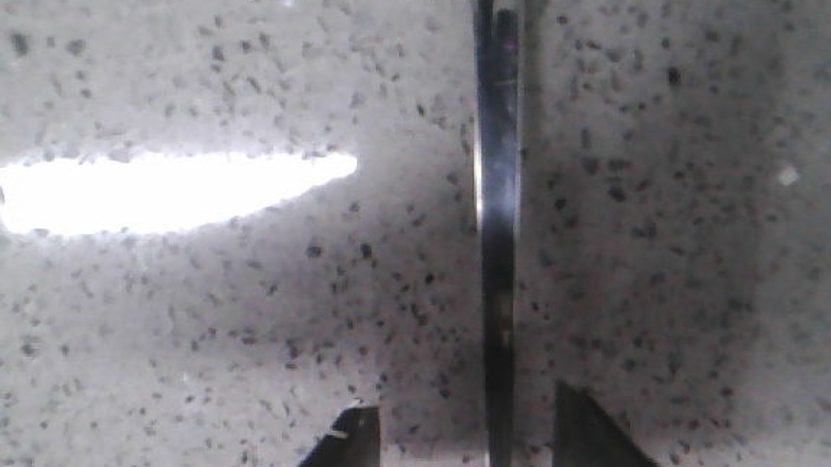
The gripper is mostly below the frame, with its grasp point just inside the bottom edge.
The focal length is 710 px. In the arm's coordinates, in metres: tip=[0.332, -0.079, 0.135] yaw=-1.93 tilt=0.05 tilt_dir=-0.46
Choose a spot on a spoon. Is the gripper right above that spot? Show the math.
Spoon: at (499, 297)
Going straight down, the gripper lands at: (473, 398)
Error right in the picture ≈ 0.005 m
Error up in the picture ≈ 0.020 m
Picture right, in the arm's axes = (cos(yaw), sin(yaw)) = (cos(-1.93), sin(-1.93)) = (-0.352, -0.936)
Picture up, in the arm's axes = (-sin(yaw), cos(yaw)) = (0.936, -0.352)
Move = error right · picture right + error up · picture up = 0.005 · (-0.352, -0.936) + 0.020 · (0.936, -0.352) = (0.017, -0.012) m
Target = tip + move = (0.332, -0.079) + (0.017, -0.012) = (0.349, -0.091) m
Distance to move = √(0.017² + (-0.012)²) = 0.021 m
Lined up (within 0.02 m)? 0.021 ≥ 0.02, so no
